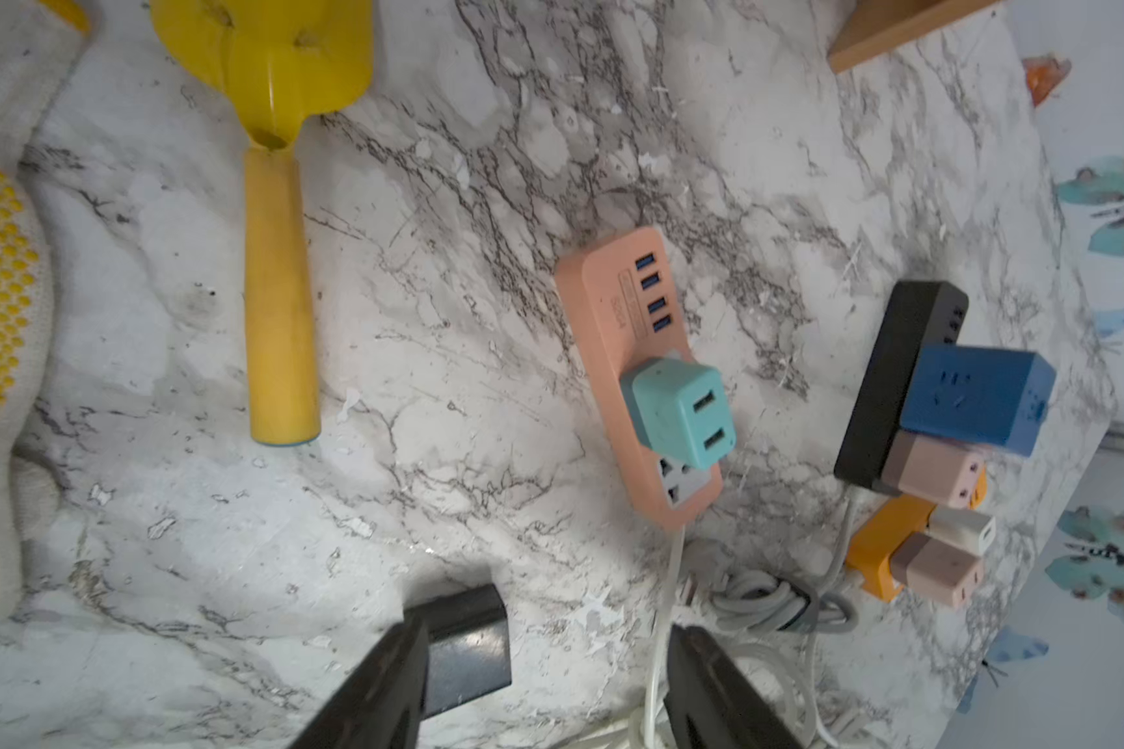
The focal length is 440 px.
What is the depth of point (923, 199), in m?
0.345
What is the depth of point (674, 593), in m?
0.305
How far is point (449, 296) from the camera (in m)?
0.214
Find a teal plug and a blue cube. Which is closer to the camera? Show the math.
Teal plug: at (676, 394), depth: about 18.8 cm
Blue cube: at (979, 391), depth: about 28.8 cm
Depths: 18.8 < 28.8
Answer: teal plug
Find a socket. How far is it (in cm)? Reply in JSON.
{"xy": [927, 307], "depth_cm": 32.9}
